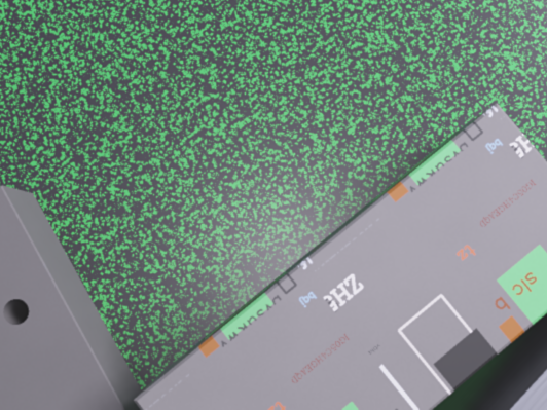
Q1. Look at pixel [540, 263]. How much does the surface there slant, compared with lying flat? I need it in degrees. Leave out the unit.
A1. 0

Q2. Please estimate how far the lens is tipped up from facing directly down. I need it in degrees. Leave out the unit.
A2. 3

